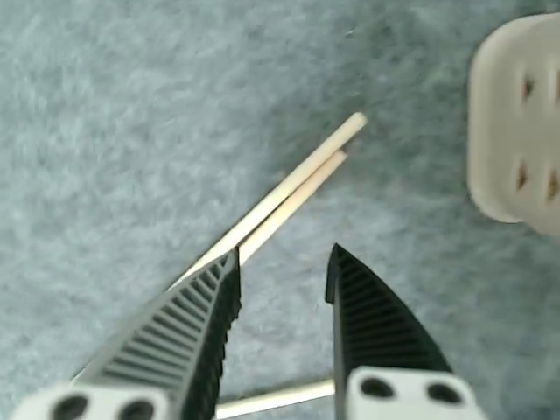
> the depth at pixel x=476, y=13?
Looks like 14.1 centimetres.
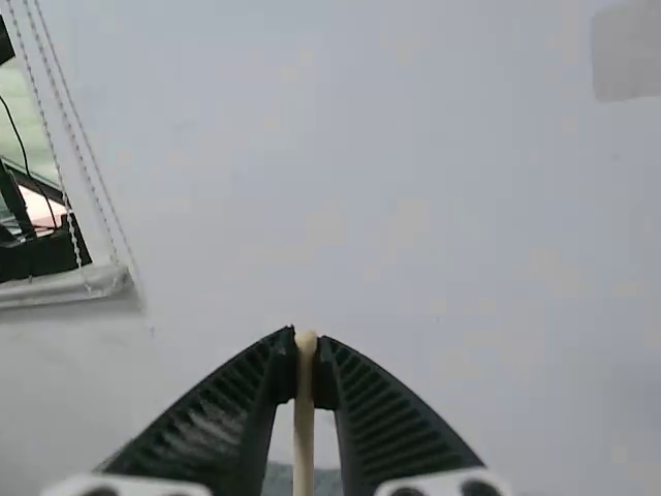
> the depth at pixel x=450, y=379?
Looks like 43.6 centimetres.
